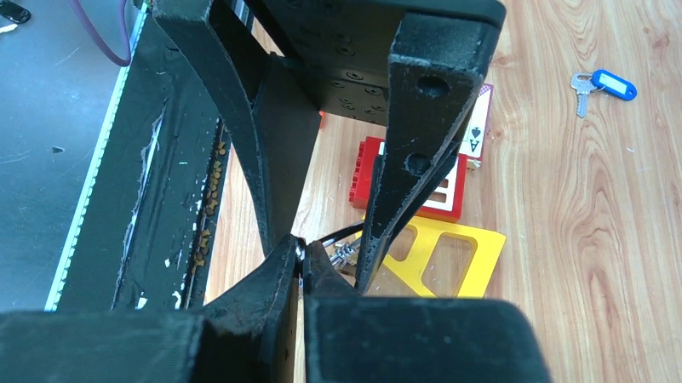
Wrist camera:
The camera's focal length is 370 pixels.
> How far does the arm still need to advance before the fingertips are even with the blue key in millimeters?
259 mm
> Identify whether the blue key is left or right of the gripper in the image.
right
